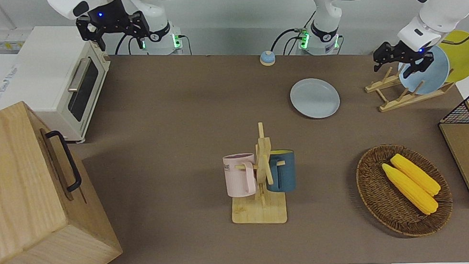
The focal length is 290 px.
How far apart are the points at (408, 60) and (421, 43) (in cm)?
12.8
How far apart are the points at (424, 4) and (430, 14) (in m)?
0.04
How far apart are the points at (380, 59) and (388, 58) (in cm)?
2.1
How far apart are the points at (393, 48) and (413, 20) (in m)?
0.10
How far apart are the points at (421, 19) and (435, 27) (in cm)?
3.6
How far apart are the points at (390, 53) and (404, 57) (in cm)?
4.2
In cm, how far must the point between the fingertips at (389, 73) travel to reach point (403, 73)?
4.3
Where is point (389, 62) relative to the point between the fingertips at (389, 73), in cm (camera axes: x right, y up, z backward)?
-3.1, 2.4, 6.0
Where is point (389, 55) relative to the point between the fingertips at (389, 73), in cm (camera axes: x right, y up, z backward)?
-2.6, 4.6, 4.9
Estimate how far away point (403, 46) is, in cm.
78.8
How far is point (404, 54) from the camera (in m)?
0.82
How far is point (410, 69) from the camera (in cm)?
87.0
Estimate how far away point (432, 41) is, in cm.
71.7
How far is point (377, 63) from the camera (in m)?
0.87
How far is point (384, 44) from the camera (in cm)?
82.1
